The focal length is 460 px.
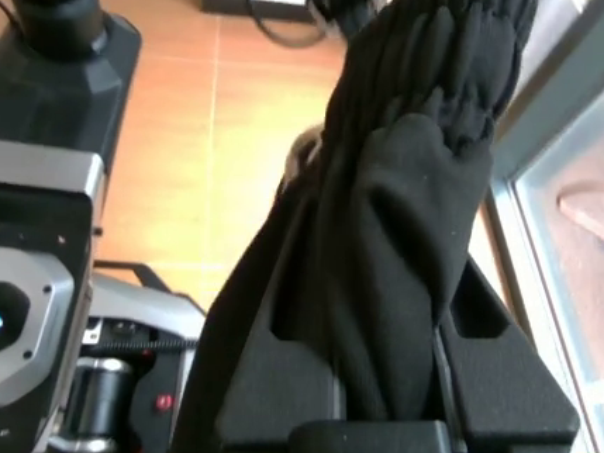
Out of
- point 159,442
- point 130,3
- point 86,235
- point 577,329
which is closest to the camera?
point 86,235

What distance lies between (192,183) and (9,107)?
0.875m

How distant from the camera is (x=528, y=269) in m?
1.347

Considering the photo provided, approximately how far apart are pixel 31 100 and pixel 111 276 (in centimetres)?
60.8

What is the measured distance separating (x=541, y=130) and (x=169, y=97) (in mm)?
1144

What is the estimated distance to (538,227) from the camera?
54.61 inches

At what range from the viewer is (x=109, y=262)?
1057mm

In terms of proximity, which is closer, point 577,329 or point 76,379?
point 76,379

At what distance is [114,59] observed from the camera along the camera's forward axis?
21.84 inches

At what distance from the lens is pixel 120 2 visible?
5.675ft

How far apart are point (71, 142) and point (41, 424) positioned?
0.924 feet

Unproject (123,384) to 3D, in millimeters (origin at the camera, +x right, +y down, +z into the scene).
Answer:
(-363, 322, 945)

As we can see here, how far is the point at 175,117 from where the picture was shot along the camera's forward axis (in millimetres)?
1495

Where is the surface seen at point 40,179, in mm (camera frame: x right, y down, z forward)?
(-269, -49, 480)

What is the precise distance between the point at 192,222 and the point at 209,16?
0.910 metres

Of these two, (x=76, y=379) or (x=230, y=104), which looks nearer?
(x=76, y=379)

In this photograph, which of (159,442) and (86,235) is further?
(159,442)

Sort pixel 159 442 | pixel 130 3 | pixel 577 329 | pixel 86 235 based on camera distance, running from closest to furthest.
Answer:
pixel 86 235
pixel 159 442
pixel 577 329
pixel 130 3

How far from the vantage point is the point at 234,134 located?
4.881ft

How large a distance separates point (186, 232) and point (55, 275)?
0.849 m

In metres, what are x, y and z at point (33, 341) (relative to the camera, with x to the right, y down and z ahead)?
(-0.241, 0.103, 0.421)

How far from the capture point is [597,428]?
118.0cm

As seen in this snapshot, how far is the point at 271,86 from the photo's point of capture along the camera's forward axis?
1613mm
